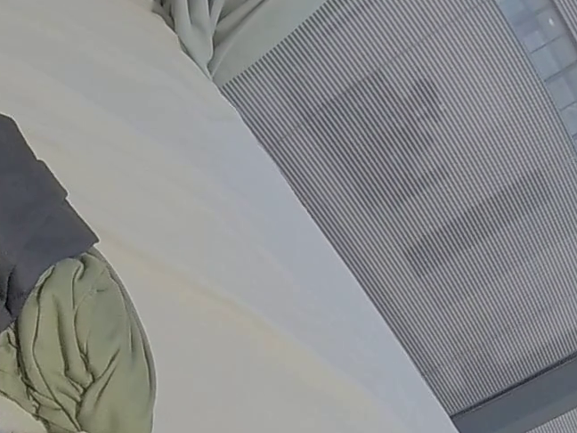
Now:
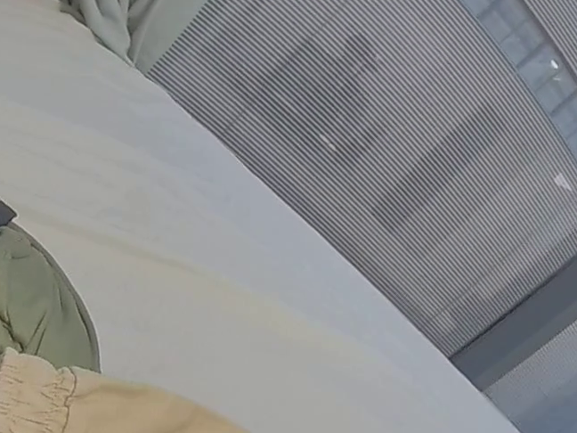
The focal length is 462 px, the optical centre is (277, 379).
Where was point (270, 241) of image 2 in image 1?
[309, 278]
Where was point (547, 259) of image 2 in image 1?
[566, 336]
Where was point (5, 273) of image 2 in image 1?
[90, 306]
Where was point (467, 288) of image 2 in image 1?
[485, 349]
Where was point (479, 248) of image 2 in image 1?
[503, 313]
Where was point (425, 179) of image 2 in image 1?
[465, 238]
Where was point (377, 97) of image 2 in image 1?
[436, 152]
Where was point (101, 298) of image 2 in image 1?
[158, 327]
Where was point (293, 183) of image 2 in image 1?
[338, 218]
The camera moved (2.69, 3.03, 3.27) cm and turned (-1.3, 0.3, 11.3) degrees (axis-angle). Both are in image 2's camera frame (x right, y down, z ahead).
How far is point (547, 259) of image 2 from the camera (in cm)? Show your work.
Match in image 1: (566, 336)
Lens distortion: too large to triangulate
Estimated depth ≈ 131.6 cm
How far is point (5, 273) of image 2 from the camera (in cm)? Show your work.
Match in image 1: (90, 306)
Lens distortion: too large to triangulate
Estimated depth ≈ 21.9 cm
